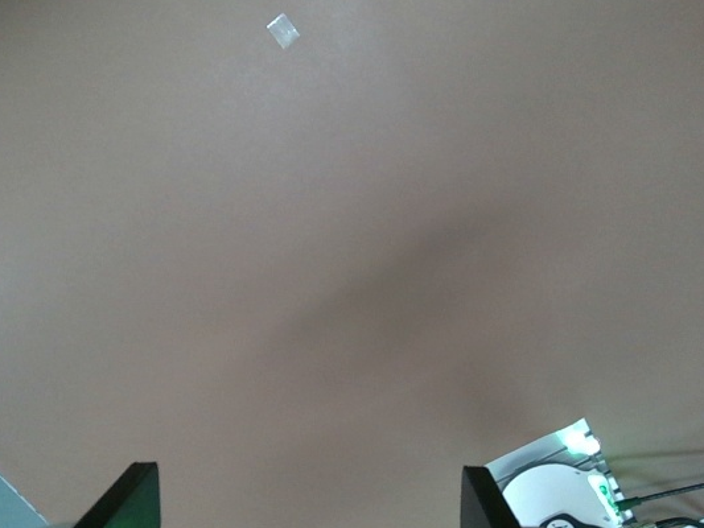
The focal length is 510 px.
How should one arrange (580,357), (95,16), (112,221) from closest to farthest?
(95,16) < (112,221) < (580,357)

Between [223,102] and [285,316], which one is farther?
[285,316]

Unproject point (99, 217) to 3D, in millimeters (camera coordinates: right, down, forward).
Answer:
(-312, -58, 627)

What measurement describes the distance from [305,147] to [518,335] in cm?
37.0

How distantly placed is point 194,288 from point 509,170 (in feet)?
1.374

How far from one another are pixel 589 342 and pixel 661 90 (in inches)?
12.69

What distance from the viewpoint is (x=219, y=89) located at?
0.592m

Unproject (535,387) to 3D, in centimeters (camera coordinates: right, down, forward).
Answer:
(25.4, 17.2, 70.6)

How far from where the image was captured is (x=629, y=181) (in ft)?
2.073

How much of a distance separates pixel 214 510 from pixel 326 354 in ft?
1.015

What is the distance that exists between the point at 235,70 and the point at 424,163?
24.3cm

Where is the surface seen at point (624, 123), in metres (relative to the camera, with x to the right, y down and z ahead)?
(0.322, -0.166, 0.613)

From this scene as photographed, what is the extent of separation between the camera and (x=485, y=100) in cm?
60.2

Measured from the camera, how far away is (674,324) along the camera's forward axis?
685 mm

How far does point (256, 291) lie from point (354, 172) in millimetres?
196

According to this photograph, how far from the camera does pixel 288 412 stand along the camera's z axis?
70.7cm

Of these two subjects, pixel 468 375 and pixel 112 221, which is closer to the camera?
pixel 112 221

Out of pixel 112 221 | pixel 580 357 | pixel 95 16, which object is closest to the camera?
pixel 95 16

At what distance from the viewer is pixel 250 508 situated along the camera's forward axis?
2.461 ft

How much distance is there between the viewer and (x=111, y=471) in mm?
728

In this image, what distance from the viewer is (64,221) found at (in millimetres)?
628

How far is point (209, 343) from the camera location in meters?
0.676

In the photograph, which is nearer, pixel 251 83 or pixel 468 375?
pixel 251 83
